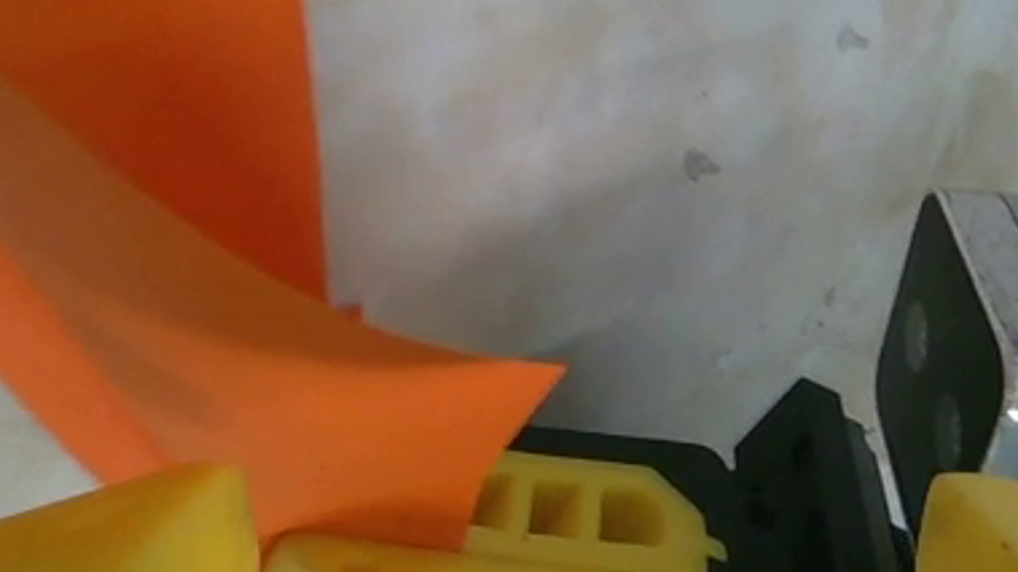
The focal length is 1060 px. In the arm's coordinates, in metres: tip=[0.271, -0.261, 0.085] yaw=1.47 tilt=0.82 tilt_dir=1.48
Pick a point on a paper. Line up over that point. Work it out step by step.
Paper: pixel (36, 20)
Spot straight below the gripper: (197, 236)
Error right in the picture ≈ -0.013 m
Error up in the picture ≈ 0.034 m
Picture right, in the arm's axes = (cos(yaw), sin(yaw)) = (cos(1.47), sin(1.47)) = (0.101, 0.995)
Picture up, in the arm's axes = (-sin(yaw), cos(yaw)) = (-0.995, 0.101)
Move = error right × picture right + error up × picture up = -0.013 × (0.101, 0.995) + 0.034 × (-0.995, 0.101) = (-0.035, -0.010) m
Target = tip + move = (0.271, -0.261) + (-0.035, -0.010) = (0.236, -0.271) m
Distance to move = √((-0.035)² + (-0.010)²) = 0.036 m
Lined up before the move (within 0.02 m)? 0.036 ≥ 0.02, so no
